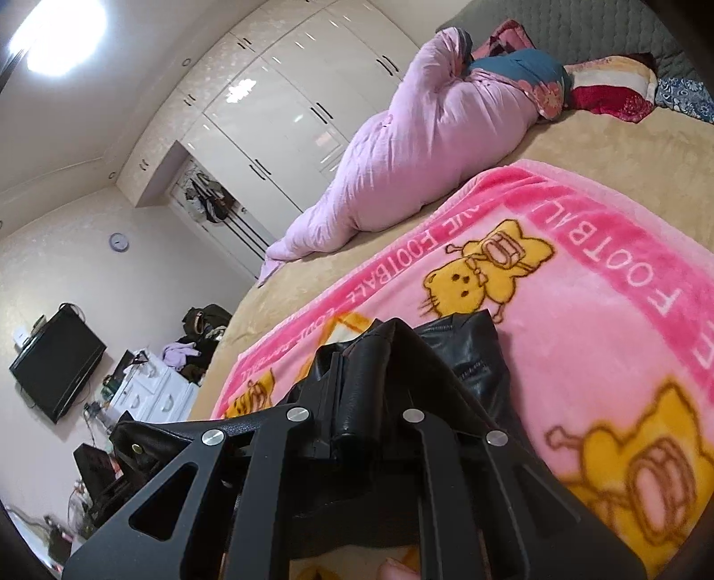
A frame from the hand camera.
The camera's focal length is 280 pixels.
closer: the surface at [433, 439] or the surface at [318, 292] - The surface at [433, 439]
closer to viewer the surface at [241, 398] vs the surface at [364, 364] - The surface at [364, 364]
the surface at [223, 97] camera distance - 1.910 m
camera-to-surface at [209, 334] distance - 2.061 m
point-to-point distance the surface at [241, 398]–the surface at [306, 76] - 2.599 m
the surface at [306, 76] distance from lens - 1.902 m
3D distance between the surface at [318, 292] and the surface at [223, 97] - 2.445 m
